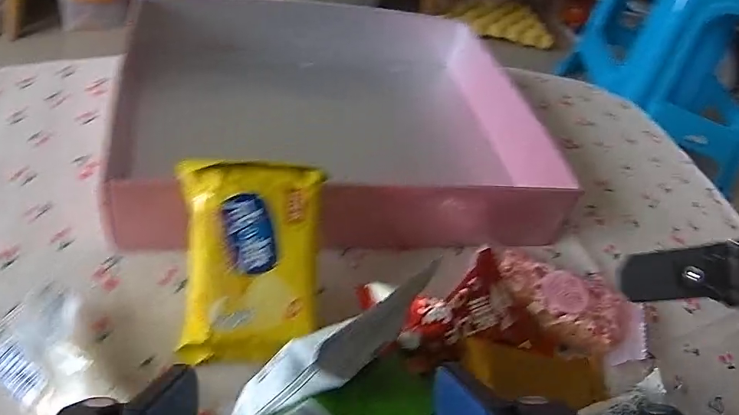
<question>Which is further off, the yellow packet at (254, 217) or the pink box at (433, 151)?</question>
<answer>Looks like the pink box.</answer>
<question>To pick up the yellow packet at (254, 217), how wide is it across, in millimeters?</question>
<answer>Just about 52 millimeters.</answer>
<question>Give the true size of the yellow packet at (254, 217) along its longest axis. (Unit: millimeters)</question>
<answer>It comes to about 82 millimeters.</answer>
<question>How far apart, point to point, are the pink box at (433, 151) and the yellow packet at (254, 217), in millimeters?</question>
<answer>It's about 178 millimeters.</answer>
